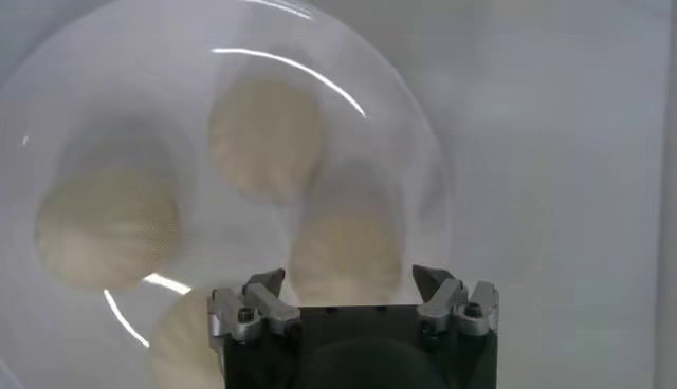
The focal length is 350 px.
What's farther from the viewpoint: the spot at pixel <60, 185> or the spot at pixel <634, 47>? spot at pixel <634, 47>
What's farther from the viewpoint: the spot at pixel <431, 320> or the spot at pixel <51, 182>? spot at pixel <51, 182>
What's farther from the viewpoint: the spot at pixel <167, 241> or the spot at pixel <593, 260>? spot at pixel <593, 260>
